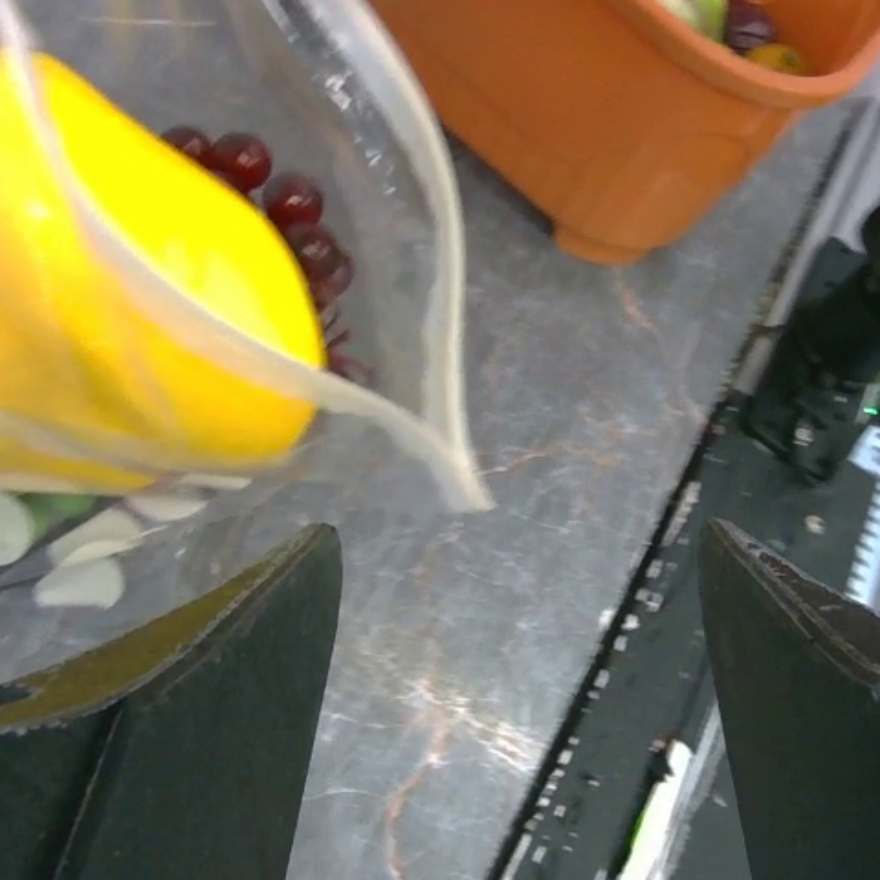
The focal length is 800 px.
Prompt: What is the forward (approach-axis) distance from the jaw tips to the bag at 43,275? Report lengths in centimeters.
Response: 5.4

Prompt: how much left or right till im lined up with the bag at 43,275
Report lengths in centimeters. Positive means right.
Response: -10.1

